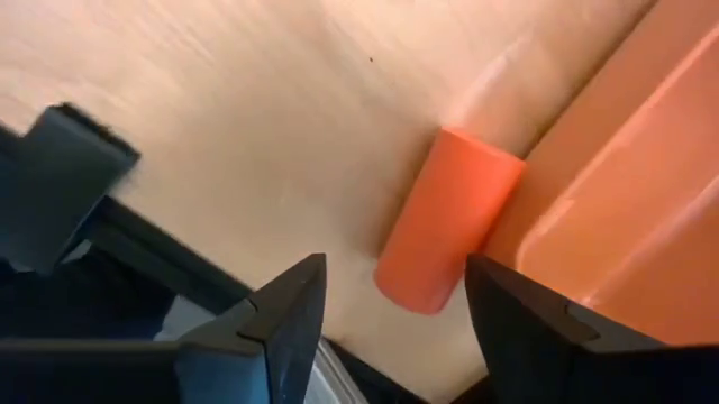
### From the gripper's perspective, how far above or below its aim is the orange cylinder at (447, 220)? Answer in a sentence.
In the eye-in-hand camera, the up/down gap between the gripper's aim and the orange cylinder at (447, 220) is 1.1 cm up.

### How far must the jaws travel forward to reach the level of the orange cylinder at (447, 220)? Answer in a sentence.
In the pointing direction, the distance still to close between the jaws and the orange cylinder at (447, 220) is 0.9 cm.

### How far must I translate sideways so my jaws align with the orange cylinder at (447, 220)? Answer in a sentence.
The side-to-side move that centers the gripper on the orange cylinder at (447, 220) is 1.6 cm to the right.

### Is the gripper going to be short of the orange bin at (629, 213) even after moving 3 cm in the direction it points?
yes

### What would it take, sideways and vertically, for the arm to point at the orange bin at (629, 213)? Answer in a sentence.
Pointing the fingers straight at the orange bin at (629, 213) calls for a shift of 9.8 cm to the right and 0.0 cm up.

